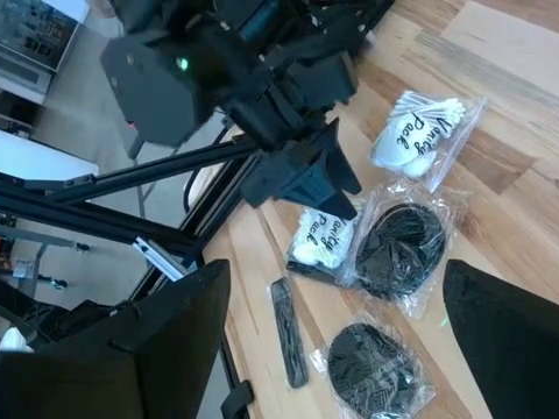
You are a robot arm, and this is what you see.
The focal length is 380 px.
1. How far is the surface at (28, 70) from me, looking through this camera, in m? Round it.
Roughly 4.87 m from the viewpoint.
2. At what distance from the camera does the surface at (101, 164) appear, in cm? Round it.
Estimated at 363 cm.
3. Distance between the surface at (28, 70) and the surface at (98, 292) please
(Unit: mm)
That's roughly 3389 mm.
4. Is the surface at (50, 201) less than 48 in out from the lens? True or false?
True
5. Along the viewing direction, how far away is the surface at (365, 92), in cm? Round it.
It's about 46 cm away.
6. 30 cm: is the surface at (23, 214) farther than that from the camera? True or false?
True
